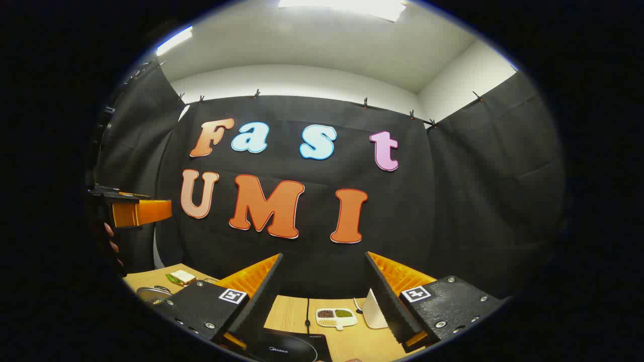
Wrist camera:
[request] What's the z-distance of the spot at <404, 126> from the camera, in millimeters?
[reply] 869 millimeters.
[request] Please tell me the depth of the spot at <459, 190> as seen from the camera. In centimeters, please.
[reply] 61.8 centimeters.
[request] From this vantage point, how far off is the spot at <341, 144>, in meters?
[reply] 0.797 meters.
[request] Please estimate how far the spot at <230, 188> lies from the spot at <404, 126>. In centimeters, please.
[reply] 107.4 centimeters.
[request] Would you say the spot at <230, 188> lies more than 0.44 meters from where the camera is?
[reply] Yes.
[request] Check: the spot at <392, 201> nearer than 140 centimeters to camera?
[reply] Yes.
